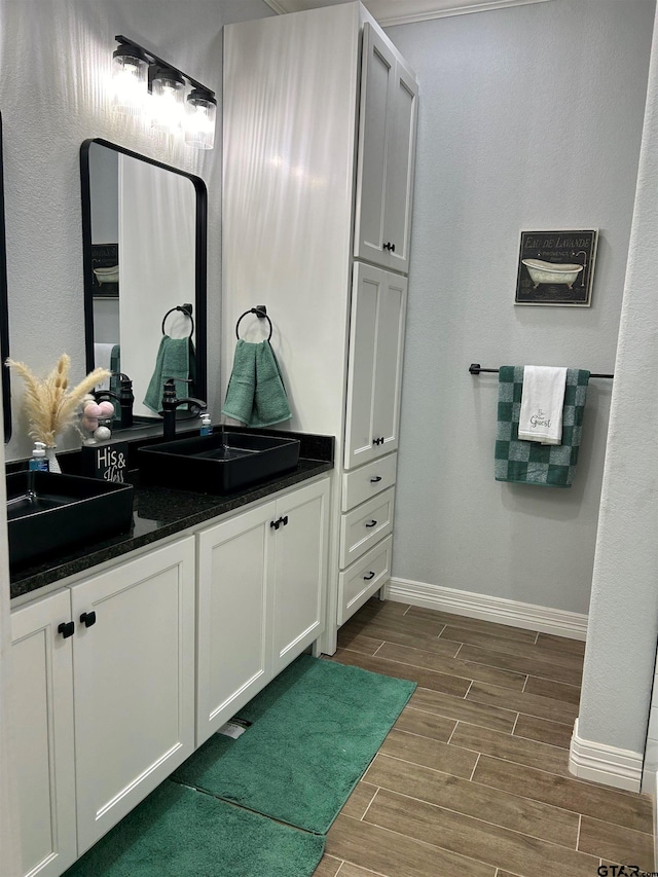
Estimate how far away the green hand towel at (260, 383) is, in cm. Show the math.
Edges: (264, 339), (264, 427)
Actual span ≈ 35.5 cm
Span in pixels = 427 - 339 = 88 px
Focal length ≈ 680 px
Depth = focal length * actual span / span in pixels = 680 * 35.5 / 88 = 274.3 cm
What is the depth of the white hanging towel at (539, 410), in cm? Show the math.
Edges: (546, 366), (540, 443)
Actual span ≈ 34.2 cm
Span in pixels = sqrt((546 - 540)^2 + (443 - 366)^2) = 77 px
Depth = focal length * actual span / span in pixels = 680 * 34.2 / 77 = 302.0 cm
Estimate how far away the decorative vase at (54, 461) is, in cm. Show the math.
Edges: (47, 445), (55, 473)
Actual span ≈ 8.2 cm
Span in pixels = sqrt((55 - 47)^2 + (473 - 445)^2) = 29 px
Depth = focal length * actual span / span in pixels = 680 * 8.2 / 29 = 192.3 cm
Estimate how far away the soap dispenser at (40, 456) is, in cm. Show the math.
Edges: (38, 442), (38, 471)
Actual span ≈ 7.9 cm
Span in pixels = 471 - 442 = 29 px
Depth = focal length * actual span / span in pixels = 680 * 7.9 / 29 = 185.2 cm
